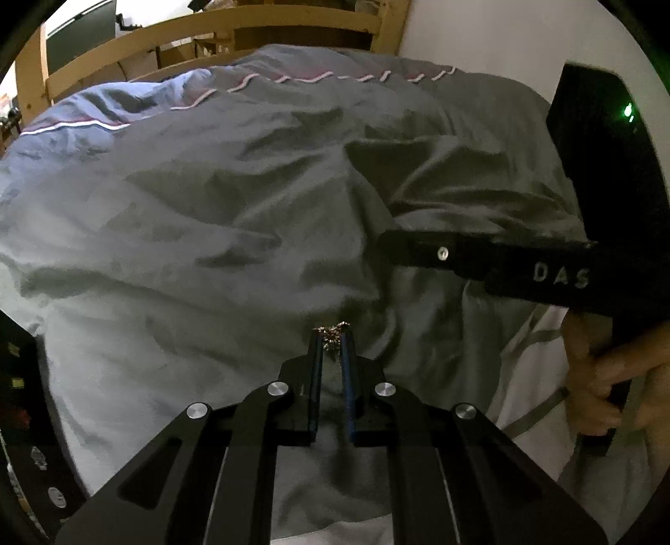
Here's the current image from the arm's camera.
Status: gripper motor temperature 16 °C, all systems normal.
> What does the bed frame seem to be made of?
It seems to be made of wood.
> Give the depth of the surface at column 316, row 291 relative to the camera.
160 mm
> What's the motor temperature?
The gripper motor is at 16 °C.
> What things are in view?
I can see a bed with grey bedding, black gripper jaws holding something small and shiny, a hand, and a black device marked DAS.
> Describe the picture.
Black gripper jaws hold a small shiny item in front of a bed with a rumpled grey cover, while a hand at the right grips a black device.
